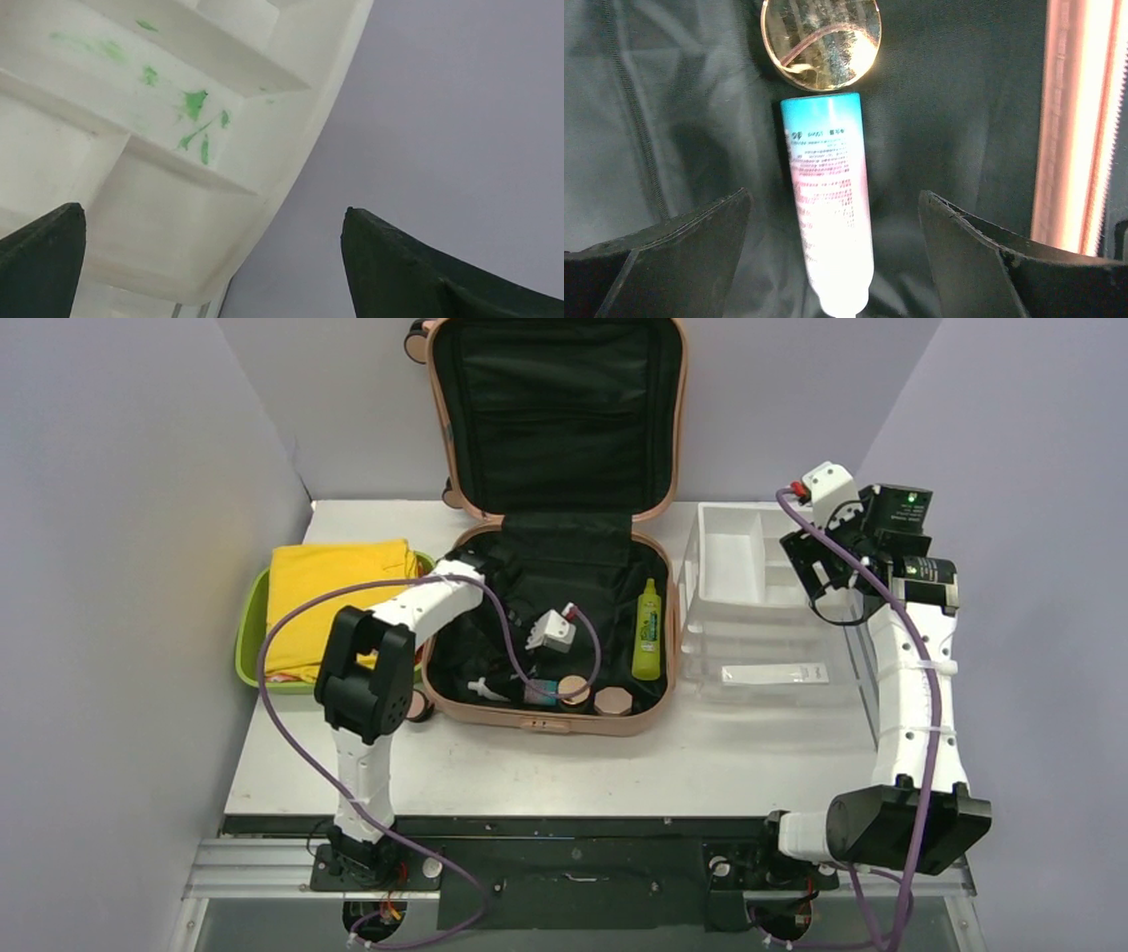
- How far off is the spot at (x=343, y=152) from whoever took this picture? Use a full sentence.
- The z-distance from the camera to the spot at (x=343, y=152) is 49 centimeters.
- Estimate the distance between the camera and the white organizer at (x=120, y=53). Use a full sentence.
- Along the camera's viewing axis, the white organizer at (x=120, y=53) is 21 centimeters out.
- Where along the depth axis is the spot at (x=100, y=312), counting from the camera? Use a full sentence.
- The camera is separated from the spot at (x=100, y=312) by 42 centimeters.
- Depth estimate for the spot at (x=421, y=284), please. Use a full sentence.
- The range from the camera to the spot at (x=421, y=284) is 9 centimeters.
- The white organizer at (x=120, y=53) and the spot at (x=100, y=312): distance? Use a full sentence.
- From the white organizer at (x=120, y=53) to the spot at (x=100, y=312) it is 29 centimeters.
- Where along the depth axis is the spot at (x=269, y=280), counting from the camera? Use a full sentence.
- From the viewpoint of this photo, the spot at (x=269, y=280) is 50 centimeters away.
- What's the z-distance of the spot at (x=494, y=16) from the camera? Tell me briefly.
- The spot at (x=494, y=16) is at a depth of 41 centimeters.
